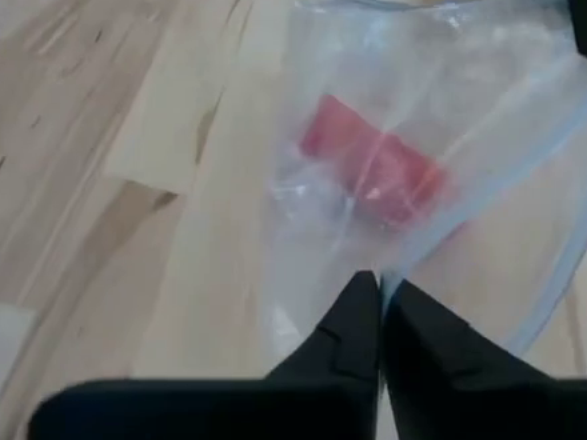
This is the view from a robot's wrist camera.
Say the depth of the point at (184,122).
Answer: 10.1 in
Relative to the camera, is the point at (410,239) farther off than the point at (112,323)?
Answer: yes
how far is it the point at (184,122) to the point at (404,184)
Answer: 5.7 in
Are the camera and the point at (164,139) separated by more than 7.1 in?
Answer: yes
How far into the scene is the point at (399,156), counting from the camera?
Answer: 11.7 in
